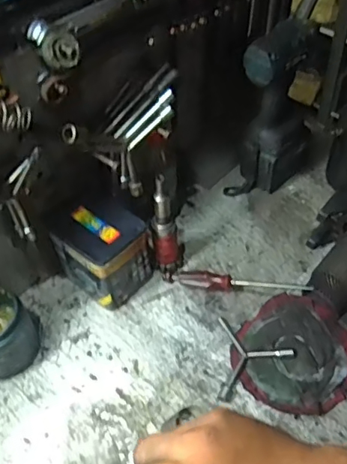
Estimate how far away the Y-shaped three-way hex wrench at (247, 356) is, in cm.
72.8
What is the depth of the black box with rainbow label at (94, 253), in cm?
76.9
